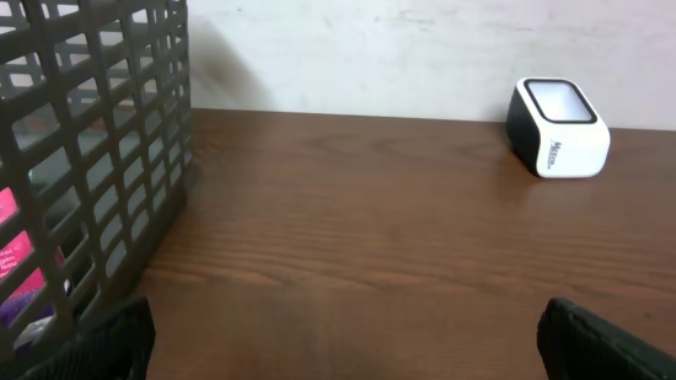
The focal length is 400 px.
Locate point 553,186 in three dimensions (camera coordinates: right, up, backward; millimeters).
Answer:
(252, 4, -459)

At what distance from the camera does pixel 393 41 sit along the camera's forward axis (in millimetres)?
551

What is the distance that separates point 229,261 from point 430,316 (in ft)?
0.555

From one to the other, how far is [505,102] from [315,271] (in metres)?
0.432

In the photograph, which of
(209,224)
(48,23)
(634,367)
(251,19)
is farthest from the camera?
(251,19)

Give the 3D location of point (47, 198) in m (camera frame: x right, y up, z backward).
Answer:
(-0.134, -0.004, -0.185)

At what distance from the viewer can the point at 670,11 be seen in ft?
1.713

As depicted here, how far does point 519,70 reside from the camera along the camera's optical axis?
0.572m

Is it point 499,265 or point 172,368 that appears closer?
point 172,368

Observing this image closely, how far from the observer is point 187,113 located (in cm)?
38.0

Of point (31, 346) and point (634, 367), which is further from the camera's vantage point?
point (31, 346)

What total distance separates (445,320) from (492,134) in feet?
1.158

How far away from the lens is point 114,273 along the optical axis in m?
0.278

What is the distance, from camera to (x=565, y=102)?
1.584 ft

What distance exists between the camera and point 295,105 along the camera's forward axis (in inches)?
23.95

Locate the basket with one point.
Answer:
(84, 140)

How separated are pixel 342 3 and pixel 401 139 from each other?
0.198m

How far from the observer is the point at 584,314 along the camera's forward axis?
8.1 centimetres
